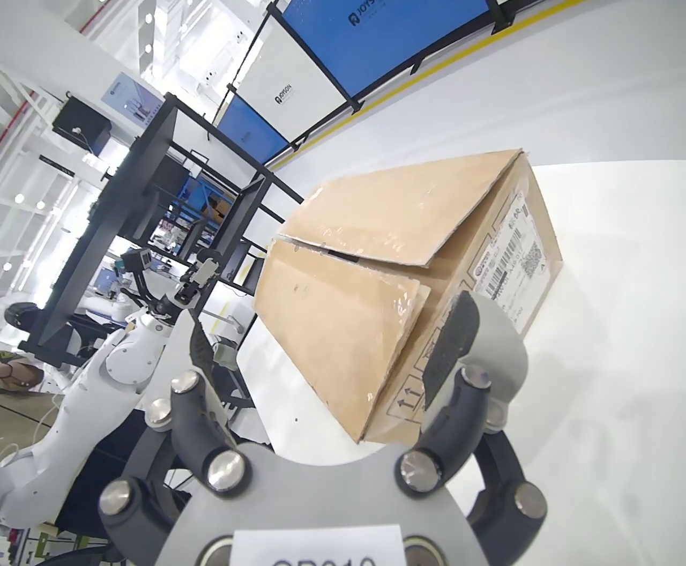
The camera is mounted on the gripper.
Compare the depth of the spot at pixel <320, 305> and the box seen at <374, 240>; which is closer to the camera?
The box seen at <374, 240>, by the look of it.

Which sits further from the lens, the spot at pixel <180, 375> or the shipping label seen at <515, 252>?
The shipping label seen at <515, 252> is the farther one.

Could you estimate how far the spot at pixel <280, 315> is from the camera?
Looks like 33.6 centimeters.

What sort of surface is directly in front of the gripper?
It is a smooth, plain white tabletop.

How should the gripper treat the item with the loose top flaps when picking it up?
Hold it by its sides with gentle pressure, rather than by the loose flaps.

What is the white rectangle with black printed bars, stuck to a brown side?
A shipping label

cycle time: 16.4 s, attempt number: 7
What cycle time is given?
16.4 s

